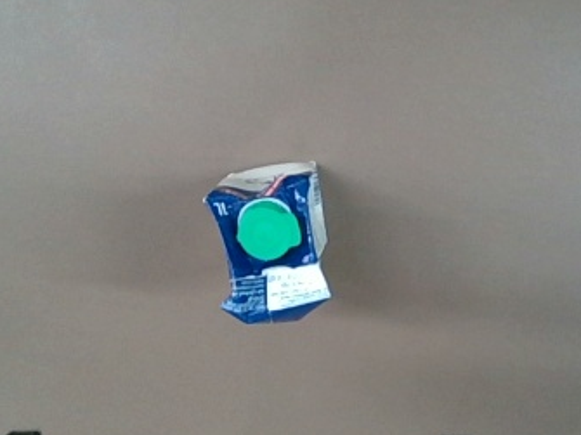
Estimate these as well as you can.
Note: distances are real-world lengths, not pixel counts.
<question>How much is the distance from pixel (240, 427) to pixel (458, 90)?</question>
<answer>34 cm</answer>
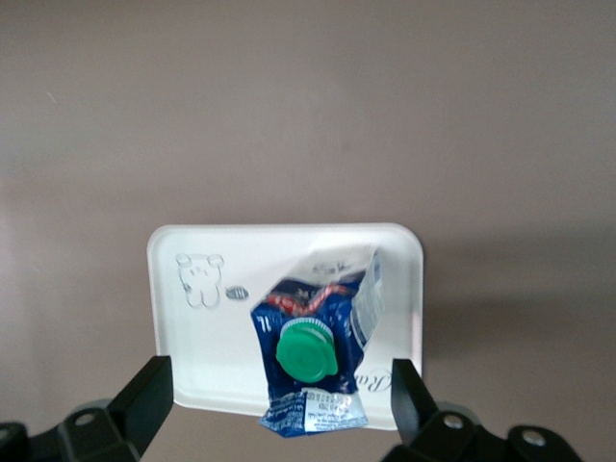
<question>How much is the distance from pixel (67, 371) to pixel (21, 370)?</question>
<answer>8 cm</answer>
